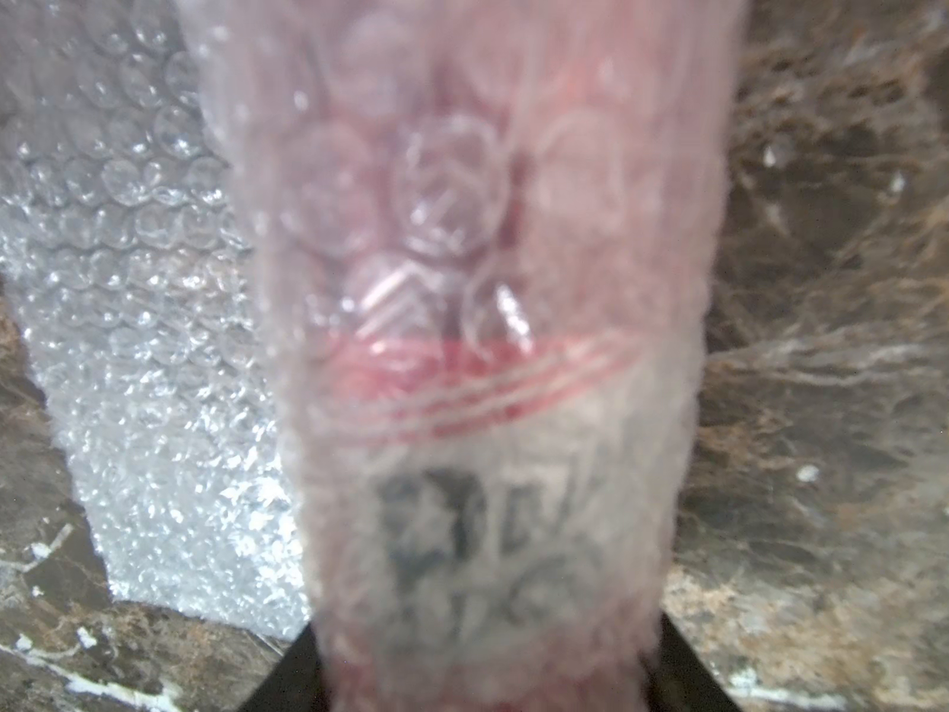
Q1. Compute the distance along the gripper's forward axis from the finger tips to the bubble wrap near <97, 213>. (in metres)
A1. 0.043 metres.

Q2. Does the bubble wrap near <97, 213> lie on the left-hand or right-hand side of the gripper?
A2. Left.

